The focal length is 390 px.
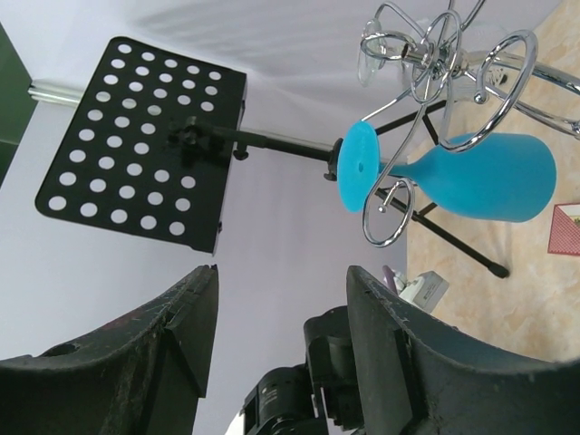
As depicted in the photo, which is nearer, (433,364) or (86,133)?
(433,364)

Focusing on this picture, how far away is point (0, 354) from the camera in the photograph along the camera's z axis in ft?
2.409

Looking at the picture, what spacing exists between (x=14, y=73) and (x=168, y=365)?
4.545ft

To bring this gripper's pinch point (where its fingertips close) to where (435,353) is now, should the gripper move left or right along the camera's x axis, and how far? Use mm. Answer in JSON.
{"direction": "right", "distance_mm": 30}

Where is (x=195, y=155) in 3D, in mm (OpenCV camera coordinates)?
(-162, -106, 670)

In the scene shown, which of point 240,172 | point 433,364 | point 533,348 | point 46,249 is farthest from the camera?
point 240,172

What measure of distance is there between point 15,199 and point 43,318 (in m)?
0.269

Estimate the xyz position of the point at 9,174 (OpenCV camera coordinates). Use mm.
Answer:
(-617, -95, 854)

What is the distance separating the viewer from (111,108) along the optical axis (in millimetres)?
660

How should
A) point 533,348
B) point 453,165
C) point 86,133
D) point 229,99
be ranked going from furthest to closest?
point 229,99 > point 86,133 > point 533,348 > point 453,165

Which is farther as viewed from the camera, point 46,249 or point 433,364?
point 46,249

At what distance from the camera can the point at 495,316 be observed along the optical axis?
60.1cm

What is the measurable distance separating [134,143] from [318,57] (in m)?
0.382

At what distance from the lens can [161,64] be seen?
74.0 cm

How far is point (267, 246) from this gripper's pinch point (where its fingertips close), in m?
0.775

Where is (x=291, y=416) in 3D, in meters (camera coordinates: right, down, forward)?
(0.001, 0.183, 0.358)

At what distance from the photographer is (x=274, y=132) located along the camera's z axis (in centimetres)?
100.1

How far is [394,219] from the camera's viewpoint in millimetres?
1014

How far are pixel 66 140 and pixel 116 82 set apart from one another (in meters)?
0.146

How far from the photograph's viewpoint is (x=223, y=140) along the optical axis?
0.673 metres

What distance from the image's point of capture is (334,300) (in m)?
0.911

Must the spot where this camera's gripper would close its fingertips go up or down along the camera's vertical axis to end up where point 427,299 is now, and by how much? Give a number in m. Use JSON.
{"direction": "down", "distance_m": 0.063}

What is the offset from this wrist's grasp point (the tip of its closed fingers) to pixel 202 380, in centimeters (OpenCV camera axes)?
(-2.3, 2.8, -2.9)

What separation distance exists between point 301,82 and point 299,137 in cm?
19.6

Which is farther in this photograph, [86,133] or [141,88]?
[141,88]

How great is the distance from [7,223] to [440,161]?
87.6 cm

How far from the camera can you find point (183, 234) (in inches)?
23.55
